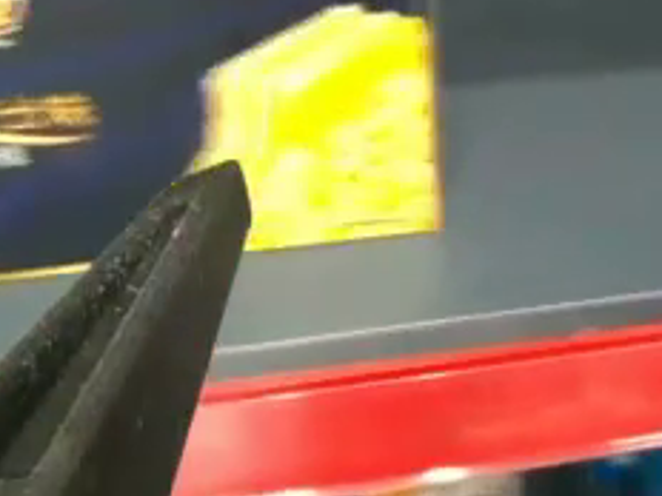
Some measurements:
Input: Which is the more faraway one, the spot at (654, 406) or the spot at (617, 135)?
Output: The spot at (617, 135)
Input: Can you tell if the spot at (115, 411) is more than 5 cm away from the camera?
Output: Yes
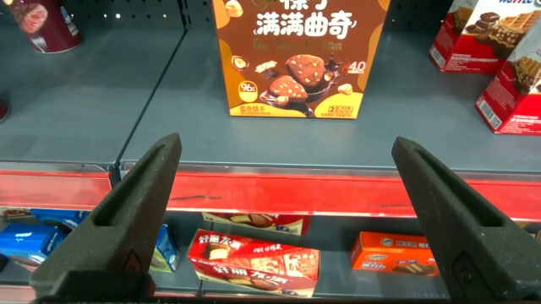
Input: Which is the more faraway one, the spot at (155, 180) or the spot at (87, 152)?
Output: The spot at (87, 152)
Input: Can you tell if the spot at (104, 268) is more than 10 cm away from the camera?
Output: No
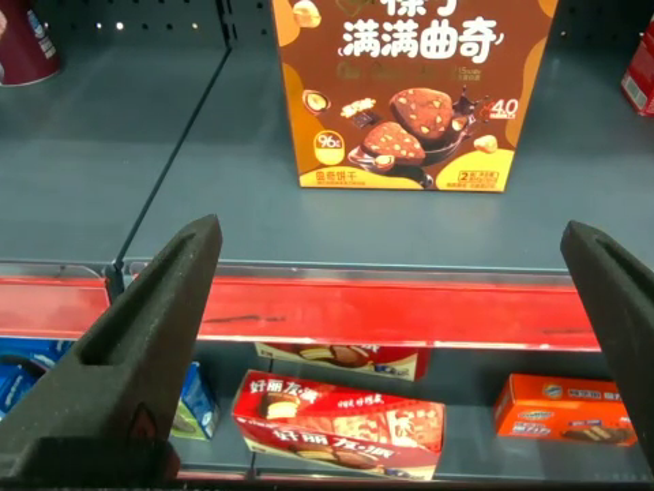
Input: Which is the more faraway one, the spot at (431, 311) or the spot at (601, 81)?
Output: The spot at (601, 81)
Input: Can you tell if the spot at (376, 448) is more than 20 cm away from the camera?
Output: Yes
